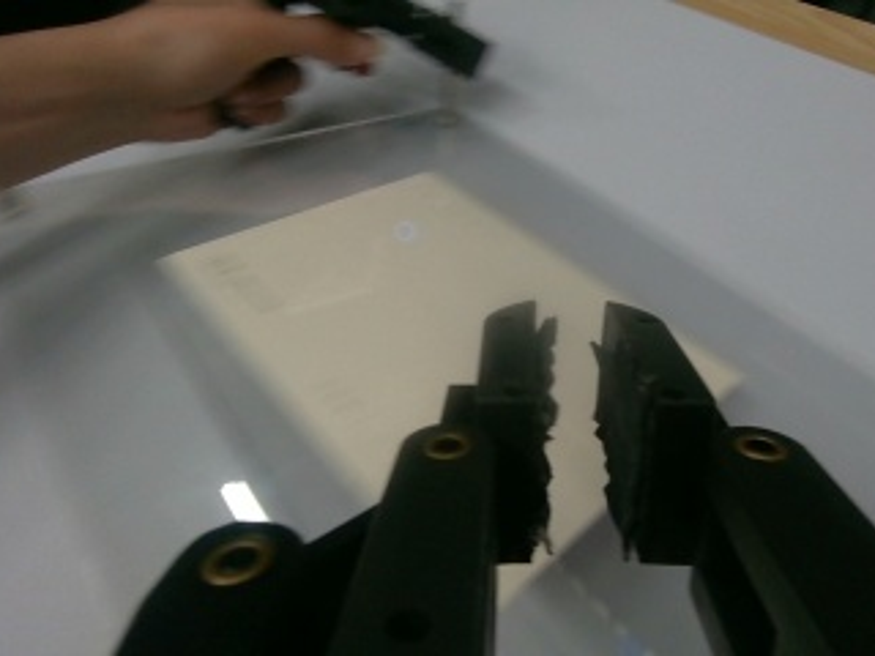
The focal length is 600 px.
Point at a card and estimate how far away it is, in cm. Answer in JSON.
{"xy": [343, 315], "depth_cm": 28.7}
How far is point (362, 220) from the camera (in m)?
0.326
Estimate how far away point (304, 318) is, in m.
0.289
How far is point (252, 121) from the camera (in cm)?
32.3
